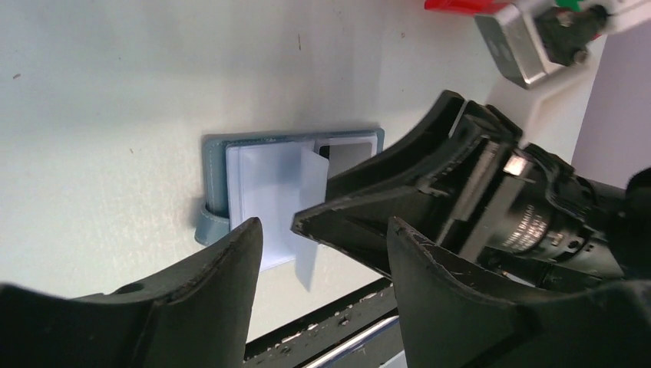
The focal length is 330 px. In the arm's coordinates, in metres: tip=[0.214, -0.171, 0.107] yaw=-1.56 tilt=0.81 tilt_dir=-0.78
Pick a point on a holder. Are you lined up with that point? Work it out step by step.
Holder: at (215, 154)
Where the gripper would land if lowered vertically: (242, 175)
Gap right in the picture: about -0.014 m
Gap up in the picture: about 0.015 m
Picture right, in the arm's axes = (cos(yaw), sin(yaw)) = (cos(-1.56), sin(-1.56)) = (0.011, -1.000)
Picture up, in the arm's axes = (-sin(yaw), cos(yaw)) = (1.000, 0.011)
Move = gap right * picture right + gap up * picture up = -0.014 * (0.011, -1.000) + 0.015 * (1.000, 0.011) = (0.015, 0.014) m
New position = tip + move = (0.214, -0.171) + (0.015, 0.014) = (0.229, -0.157) m
Length of the move = sqrt(0.015^2 + 0.014^2) = 0.021 m
Lined up (within 0.02 m)? 0.021 >= 0.02, so no
